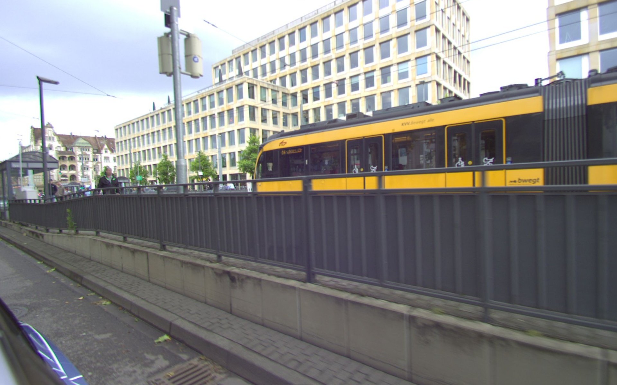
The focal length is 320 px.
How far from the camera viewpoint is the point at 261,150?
14.9 metres

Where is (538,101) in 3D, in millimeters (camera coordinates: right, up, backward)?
(5931, 2198, -8094)

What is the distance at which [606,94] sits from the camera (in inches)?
286

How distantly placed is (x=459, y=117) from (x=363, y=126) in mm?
3169

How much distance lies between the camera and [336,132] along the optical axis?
474 inches

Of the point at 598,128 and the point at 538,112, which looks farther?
the point at 538,112

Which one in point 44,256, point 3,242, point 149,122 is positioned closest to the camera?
point 44,256

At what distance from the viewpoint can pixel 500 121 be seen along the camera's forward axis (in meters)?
8.64

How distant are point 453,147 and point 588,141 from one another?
2.99 metres

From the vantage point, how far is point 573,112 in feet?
25.6

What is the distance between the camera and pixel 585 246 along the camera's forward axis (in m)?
1.66

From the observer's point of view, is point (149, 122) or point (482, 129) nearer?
point (482, 129)

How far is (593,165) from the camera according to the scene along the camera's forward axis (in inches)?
303

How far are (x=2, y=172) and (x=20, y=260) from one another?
1154cm

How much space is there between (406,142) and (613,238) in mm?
11326

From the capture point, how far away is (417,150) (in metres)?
12.5

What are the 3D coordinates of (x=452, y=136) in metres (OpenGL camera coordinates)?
(4.37, 1.58, -9.40)

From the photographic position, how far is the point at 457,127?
9.35m

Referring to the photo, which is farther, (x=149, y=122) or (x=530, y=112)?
(x=149, y=122)

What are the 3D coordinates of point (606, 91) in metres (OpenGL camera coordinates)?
(6.90, 2.21, -7.31)

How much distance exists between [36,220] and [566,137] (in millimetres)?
15103

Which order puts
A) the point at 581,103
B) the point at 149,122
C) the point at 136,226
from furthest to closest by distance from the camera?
the point at 149,122 > the point at 581,103 > the point at 136,226

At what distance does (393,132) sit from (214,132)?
175 feet
